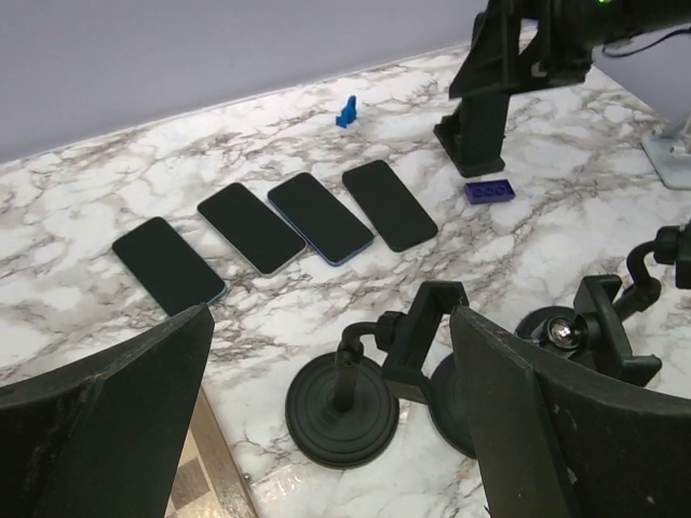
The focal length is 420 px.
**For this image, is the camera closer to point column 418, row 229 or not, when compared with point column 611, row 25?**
no

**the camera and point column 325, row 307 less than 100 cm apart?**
yes

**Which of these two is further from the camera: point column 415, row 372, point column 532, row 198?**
Looks like point column 532, row 198.

